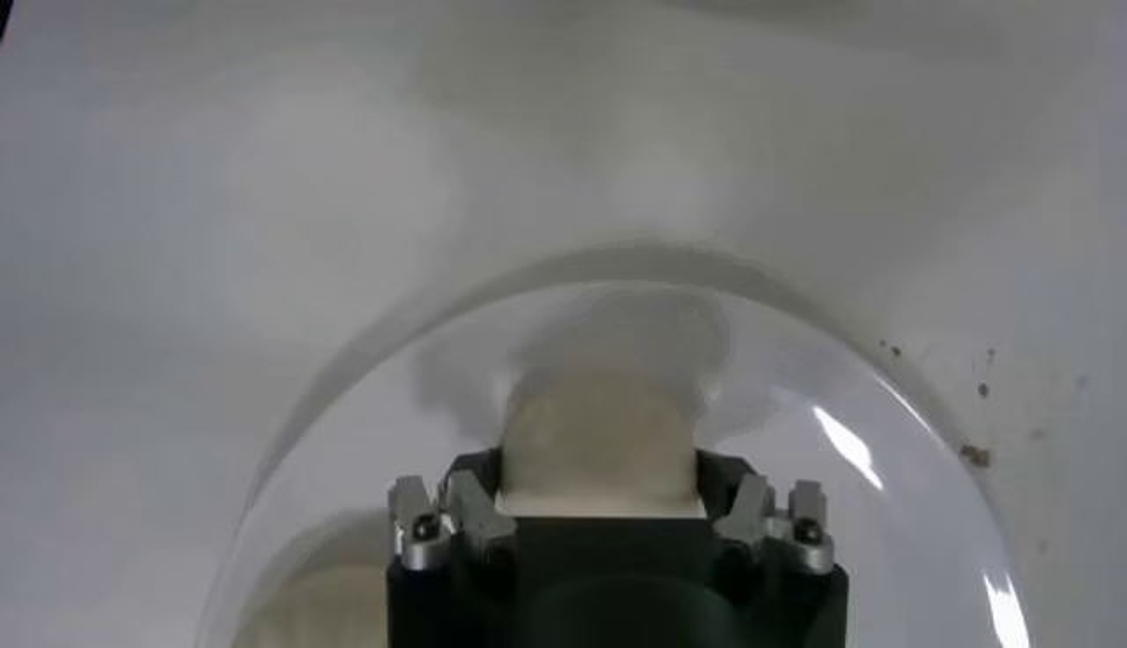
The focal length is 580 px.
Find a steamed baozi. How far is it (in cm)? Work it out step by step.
Location: (599, 432)
Endpoints: (502, 444), (694, 444)
Size in pixels = 694 − 502 = 192 px
True size ≈ 7.7 cm
Depth = focal length × true size ÷ size in pixels = 580 × 7.7 ÷ 192 = 23.3 cm
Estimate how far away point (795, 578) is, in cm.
14.3
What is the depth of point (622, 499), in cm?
21.9
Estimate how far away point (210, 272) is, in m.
0.239
